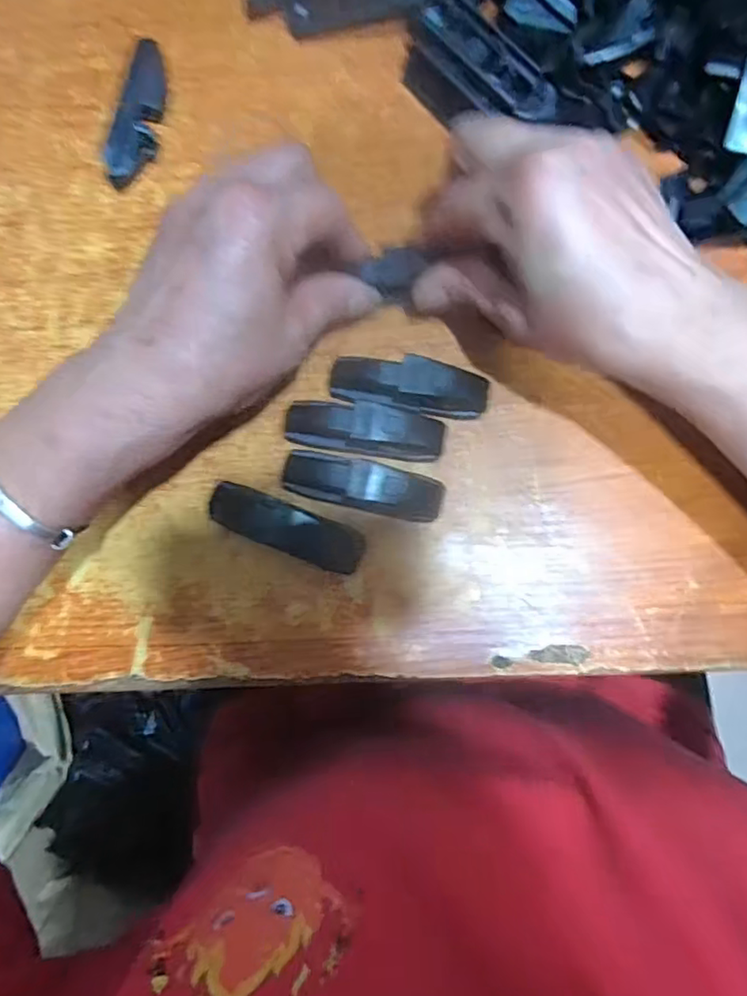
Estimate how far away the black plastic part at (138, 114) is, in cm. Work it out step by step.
Endpoints: (158, 44), (113, 187)
Real span ≈ 7.5 cm
Apparent span = √((158 − 113)² + (187 − 44)²) = 150 px
Focal length ≈ 600 px
Depth = focal length × real span / apparent span = 600 × 7.5 / 150 = 30.0 cm
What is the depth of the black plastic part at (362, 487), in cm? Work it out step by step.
Endpoints: (283, 467), (443, 504)
Real span ≈ 7.4 cm
Apparent span = √((443 − 283)² + (504 − 467)²) = 164 px
Depth = focal length × real span / apparent span = 600 × 7.4 / 164 = 27.1 cm
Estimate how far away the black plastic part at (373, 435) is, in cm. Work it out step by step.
Endpoints: (285, 416), (444, 440)
Real span ≈ 7.4 cm
Apparent span = √((444 − 285)² + (440 − 416)²) = 161 px
Depth = focal length × real span / apparent span = 600 × 7.4 / 161 = 27.6 cm
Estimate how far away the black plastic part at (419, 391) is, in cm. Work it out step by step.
Endpoints: (331, 368), (488, 398)
Real span ≈ 7.3 cm
Apparent span = √((488 − 331)² + (398 − 368)²) = 160 px
Depth = focal length × real span / apparent span = 600 × 7.3 / 160 = 27.4 cm
